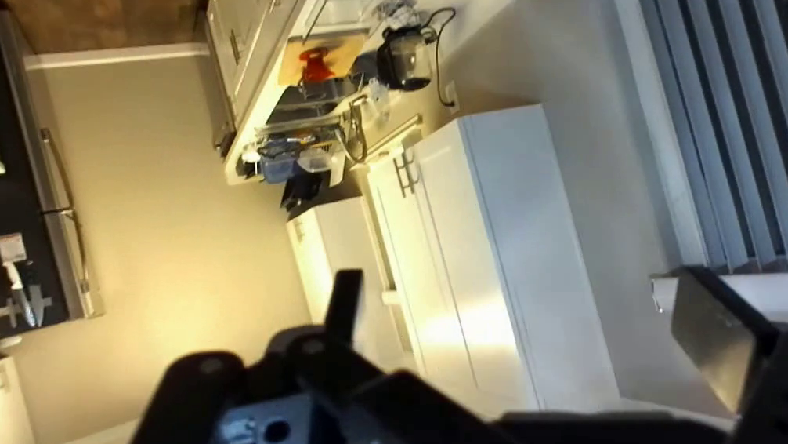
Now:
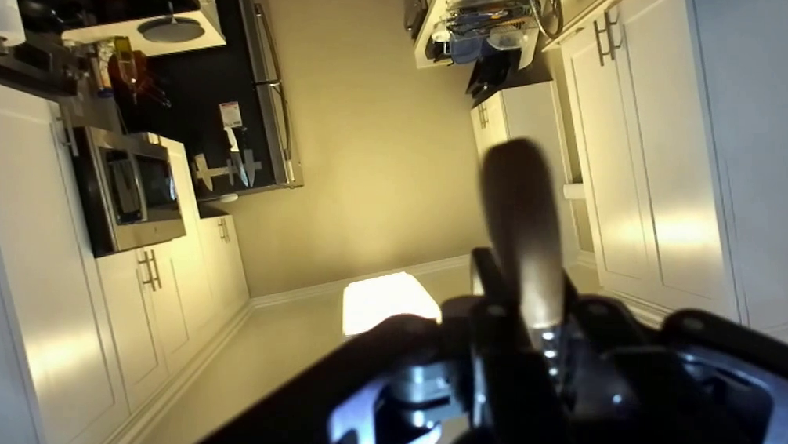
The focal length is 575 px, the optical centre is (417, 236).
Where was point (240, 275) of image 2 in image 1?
[24, 427]
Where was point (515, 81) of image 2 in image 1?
[327, 195]
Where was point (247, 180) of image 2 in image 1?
[34, 319]
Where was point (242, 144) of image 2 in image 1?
[27, 280]
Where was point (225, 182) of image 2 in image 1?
[4, 324]
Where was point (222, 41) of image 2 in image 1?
[1, 169]
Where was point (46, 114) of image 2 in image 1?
out of view
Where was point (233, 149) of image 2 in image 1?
[15, 286]
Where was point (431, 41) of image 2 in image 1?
[241, 160]
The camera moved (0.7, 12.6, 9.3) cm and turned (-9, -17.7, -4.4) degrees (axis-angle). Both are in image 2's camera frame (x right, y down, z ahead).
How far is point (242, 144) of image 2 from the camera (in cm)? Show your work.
Same point in image 1: (27, 280)
Lens distortion: small
Without the rotation = (27, 280) rotated by (9, 17.7, 4.4) degrees = (248, 169)
Parallax in y = 169 − 144 = 25 px
Pixels from centre = 169 − 236 = -67 px
Depth = (focal length × move down − pixels from centre × move ahead) / parallax = (575 × 12.6 − (-67) × 9.3) / 25 = (7245 − (-623.1)) / 25 = 7868.1 / 25 = 314.7 cm
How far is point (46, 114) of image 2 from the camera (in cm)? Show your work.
Same point in image 1: out of view, so can't triangulate
Depth by eye ≈ 165.3 cm
